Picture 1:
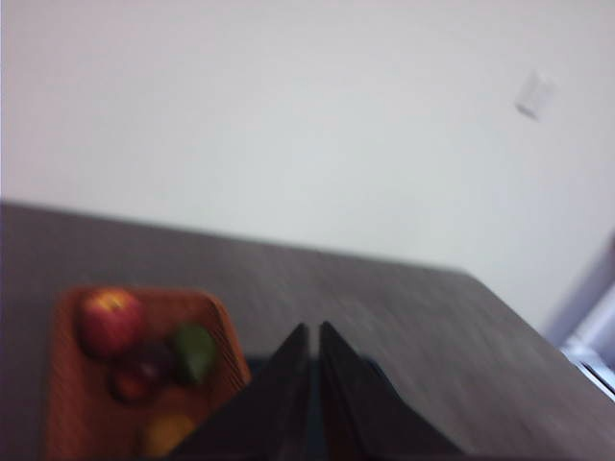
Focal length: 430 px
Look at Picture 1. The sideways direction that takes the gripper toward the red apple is left.
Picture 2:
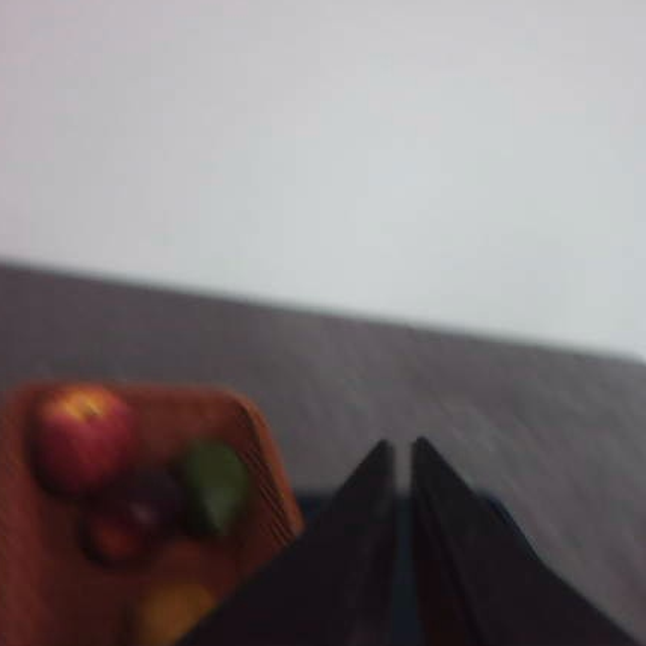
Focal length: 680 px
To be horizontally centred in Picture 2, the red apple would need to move right.
